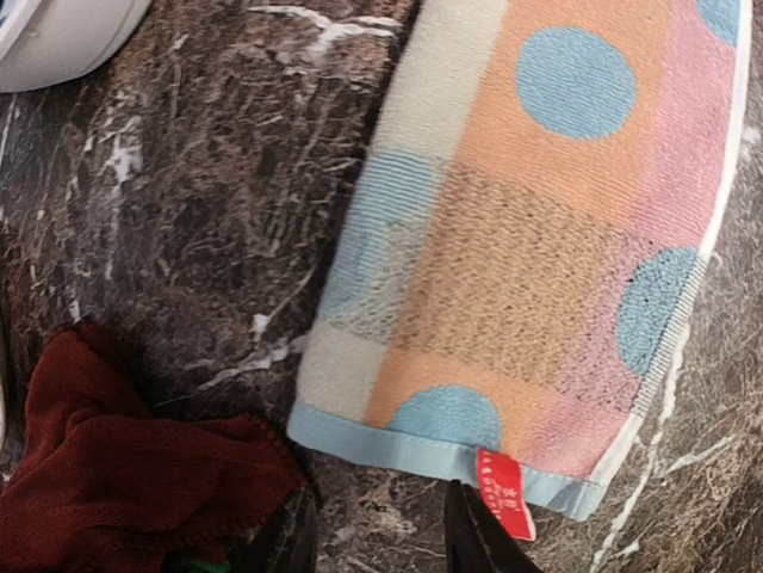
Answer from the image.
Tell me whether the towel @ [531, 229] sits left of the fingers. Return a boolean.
False
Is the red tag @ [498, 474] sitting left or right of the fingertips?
right
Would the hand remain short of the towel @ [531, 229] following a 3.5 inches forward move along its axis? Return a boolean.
False
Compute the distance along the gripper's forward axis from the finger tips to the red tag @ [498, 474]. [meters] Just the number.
0.023
